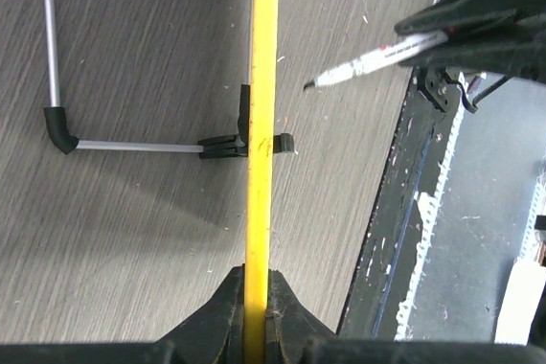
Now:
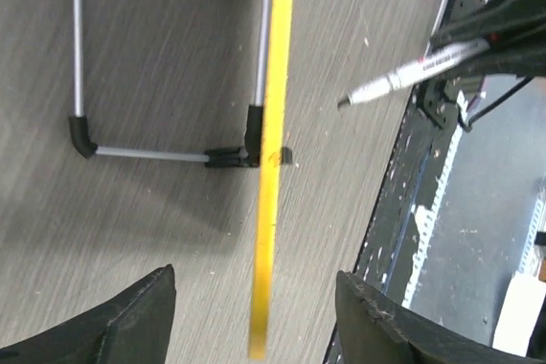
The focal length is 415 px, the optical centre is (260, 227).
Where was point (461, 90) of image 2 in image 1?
[461, 71]
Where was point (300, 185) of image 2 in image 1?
[300, 174]
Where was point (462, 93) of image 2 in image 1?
[462, 74]
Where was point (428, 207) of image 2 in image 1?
[431, 194]
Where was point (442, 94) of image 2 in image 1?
[443, 75]
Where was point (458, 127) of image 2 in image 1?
[460, 109]
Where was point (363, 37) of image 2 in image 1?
[362, 14]
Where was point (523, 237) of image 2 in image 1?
[524, 221]
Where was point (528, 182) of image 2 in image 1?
[527, 165]
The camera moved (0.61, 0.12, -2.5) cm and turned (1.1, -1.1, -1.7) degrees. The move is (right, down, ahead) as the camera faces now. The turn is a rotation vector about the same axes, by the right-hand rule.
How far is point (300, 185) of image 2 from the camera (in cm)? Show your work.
Same point in image 1: (300, 174)
Lens distortion: small
Without the rotation = (300, 174) rotated by (-1.1, 1.1, 1.7) degrees = (309, 183)
Parallax in x = 309 - 300 = 9 px, too small to triangulate
Estimated depth ≈ 38.9 cm
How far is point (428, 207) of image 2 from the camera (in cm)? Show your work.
Same point in image 1: (431, 194)
Lens distortion: small
Without the rotation = (431, 194) rotated by (-1.1, 1.1, 1.7) degrees = (441, 207)
Parallax in x = 441 - 428 = 13 px
Pixels from centre = 441 - 260 = 181 px
Depth = (focal length × move right - pixels from centre × move ahead) / parallax = (415 × 0.61 - 181 × (-2.5)) / 13 = (253.15 - (-452.5)) / 13 = 705.65 / 13 = 54.3 cm
